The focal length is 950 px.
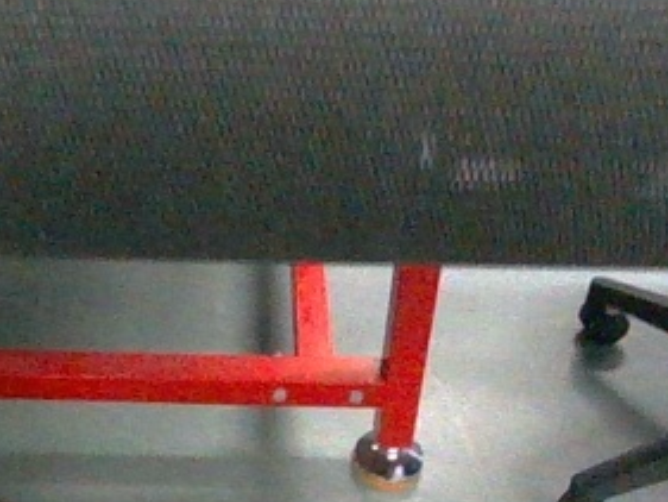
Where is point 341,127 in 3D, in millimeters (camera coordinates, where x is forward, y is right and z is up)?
(168, 1, 22)

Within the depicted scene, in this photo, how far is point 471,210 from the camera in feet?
0.585

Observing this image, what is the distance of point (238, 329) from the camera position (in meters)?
1.363

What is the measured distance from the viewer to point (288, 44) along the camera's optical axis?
16.7cm

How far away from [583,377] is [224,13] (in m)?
1.243

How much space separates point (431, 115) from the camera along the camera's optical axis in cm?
17.0

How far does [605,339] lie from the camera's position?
1.393 metres

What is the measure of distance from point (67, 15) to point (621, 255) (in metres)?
0.114

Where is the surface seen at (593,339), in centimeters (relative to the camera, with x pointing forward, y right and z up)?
(140.8, 36.2, -12.4)

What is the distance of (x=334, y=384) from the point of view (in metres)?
1.051

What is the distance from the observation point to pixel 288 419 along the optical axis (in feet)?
4.011

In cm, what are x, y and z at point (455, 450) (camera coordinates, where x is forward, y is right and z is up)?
(120.2, 14.4, -24.4)

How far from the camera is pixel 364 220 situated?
176 mm

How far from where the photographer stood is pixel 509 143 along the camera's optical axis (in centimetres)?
17.4
